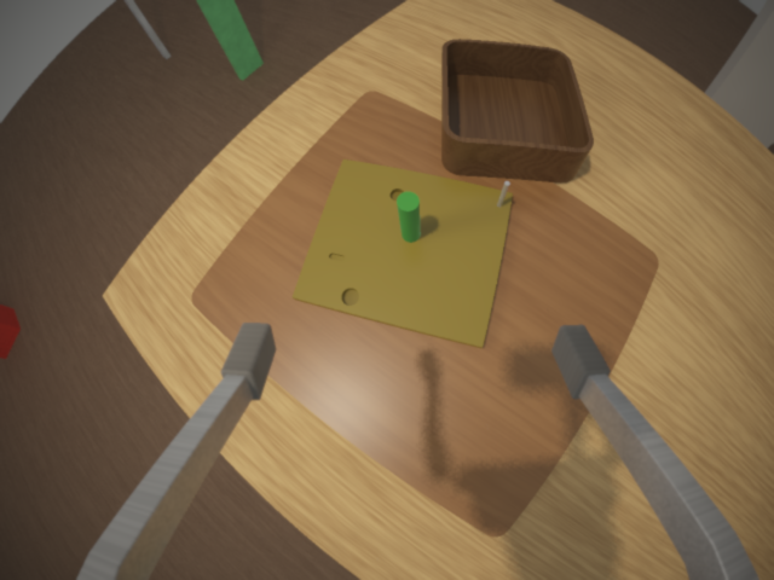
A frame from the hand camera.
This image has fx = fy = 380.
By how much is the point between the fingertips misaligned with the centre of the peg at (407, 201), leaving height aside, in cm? 12 centimeters
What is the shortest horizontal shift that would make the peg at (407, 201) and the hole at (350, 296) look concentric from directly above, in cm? 8 centimeters
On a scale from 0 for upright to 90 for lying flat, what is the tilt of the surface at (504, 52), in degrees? 0°
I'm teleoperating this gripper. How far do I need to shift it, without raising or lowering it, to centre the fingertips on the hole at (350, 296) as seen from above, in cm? 9 centimeters
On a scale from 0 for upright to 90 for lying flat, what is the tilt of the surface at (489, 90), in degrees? 90°
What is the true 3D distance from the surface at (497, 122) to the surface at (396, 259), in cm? 19 centimeters
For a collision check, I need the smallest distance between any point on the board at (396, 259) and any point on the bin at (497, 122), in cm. 1 centimeter
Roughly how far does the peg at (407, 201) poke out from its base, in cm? 6 centimeters
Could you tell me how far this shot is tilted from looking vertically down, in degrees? 17°
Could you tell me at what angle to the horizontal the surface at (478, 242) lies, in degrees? 0°
